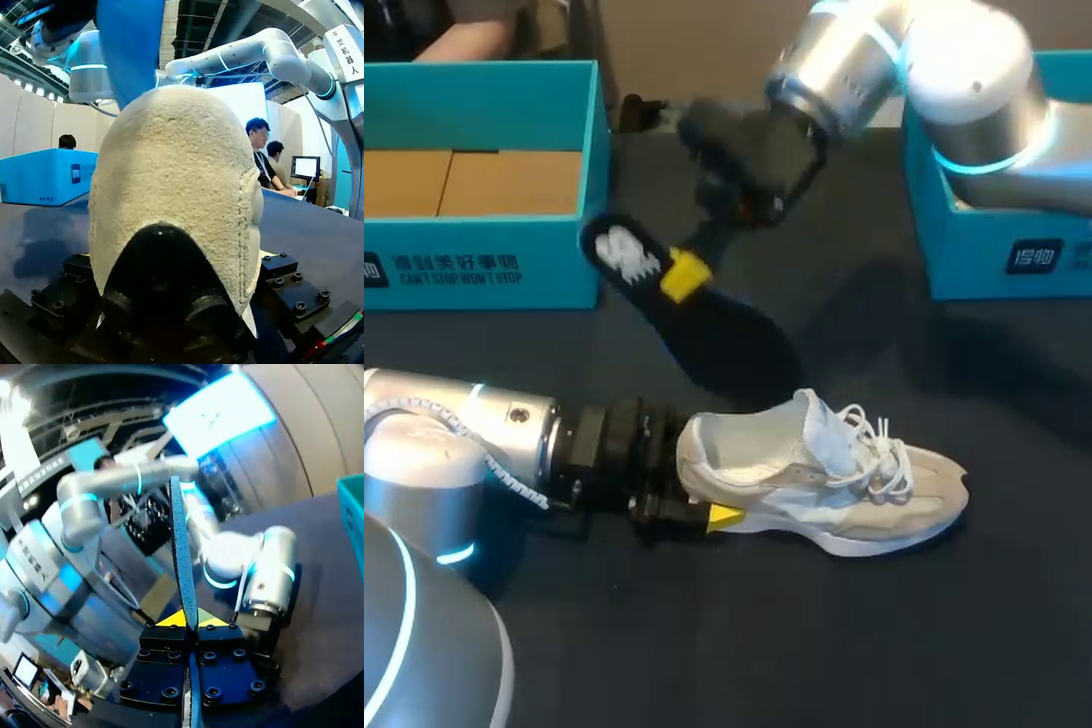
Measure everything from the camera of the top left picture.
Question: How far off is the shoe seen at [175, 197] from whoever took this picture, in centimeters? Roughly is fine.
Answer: 6 cm

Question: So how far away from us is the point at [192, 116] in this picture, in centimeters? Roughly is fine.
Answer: 6 cm

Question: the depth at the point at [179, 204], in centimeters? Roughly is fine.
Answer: 6 cm

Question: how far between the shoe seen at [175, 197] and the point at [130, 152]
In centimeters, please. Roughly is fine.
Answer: 3 cm

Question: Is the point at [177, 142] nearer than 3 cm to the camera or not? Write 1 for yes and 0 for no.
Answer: 0

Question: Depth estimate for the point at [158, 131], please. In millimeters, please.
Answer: 64 mm

